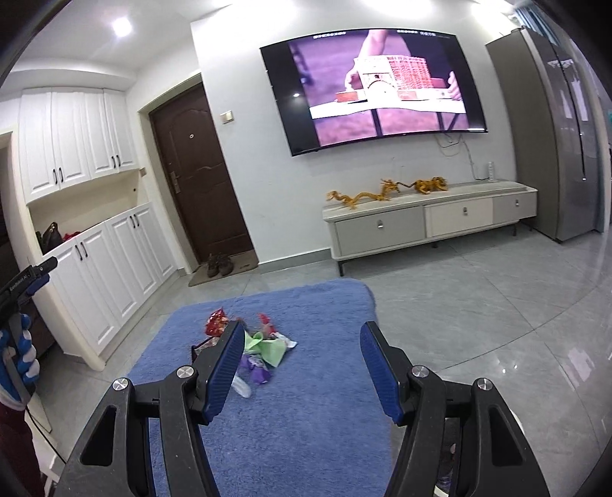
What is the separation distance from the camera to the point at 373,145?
4.589ft

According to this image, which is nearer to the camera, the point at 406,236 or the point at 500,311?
the point at 500,311

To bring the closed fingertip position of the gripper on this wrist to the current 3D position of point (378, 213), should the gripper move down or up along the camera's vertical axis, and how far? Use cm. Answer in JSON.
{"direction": "up", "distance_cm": 35.3}

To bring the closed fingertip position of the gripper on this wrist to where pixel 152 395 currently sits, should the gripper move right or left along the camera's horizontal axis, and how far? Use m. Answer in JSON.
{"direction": "left", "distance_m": 0.056}

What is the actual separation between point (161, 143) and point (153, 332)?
1955 mm

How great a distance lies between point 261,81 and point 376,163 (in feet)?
3.273

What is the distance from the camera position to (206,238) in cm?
245.8

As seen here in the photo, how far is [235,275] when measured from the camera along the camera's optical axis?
6.680 feet

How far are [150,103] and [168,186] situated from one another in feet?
3.202

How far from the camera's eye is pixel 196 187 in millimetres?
2210

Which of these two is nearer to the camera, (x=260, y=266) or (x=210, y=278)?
(x=260, y=266)

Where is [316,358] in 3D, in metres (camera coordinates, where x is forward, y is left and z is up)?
(0.379, -0.024, -0.157)

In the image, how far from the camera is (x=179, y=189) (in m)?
2.220

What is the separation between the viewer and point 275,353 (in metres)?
0.392

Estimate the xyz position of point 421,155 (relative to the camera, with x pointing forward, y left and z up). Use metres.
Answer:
(1.395, -0.855, 0.794)

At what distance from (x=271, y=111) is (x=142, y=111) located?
162.3 cm

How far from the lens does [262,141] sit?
1.448 metres

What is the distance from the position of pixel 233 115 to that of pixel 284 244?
1064 mm

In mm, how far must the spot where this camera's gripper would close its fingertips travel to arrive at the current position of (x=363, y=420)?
220

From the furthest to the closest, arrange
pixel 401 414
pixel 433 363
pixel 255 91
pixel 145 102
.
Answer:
pixel 145 102
pixel 255 91
pixel 433 363
pixel 401 414

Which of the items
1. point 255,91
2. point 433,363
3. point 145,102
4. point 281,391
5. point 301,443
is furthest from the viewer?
point 145,102

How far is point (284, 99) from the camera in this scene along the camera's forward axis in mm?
1241

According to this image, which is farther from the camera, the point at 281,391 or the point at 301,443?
the point at 281,391

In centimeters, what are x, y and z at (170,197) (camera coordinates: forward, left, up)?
(218.9, 142.7, 73.6)

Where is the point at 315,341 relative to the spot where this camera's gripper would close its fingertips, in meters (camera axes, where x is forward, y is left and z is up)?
(0.287, -0.024, -0.102)

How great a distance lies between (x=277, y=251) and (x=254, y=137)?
34.83 inches

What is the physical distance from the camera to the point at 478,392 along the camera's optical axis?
2.26 inches
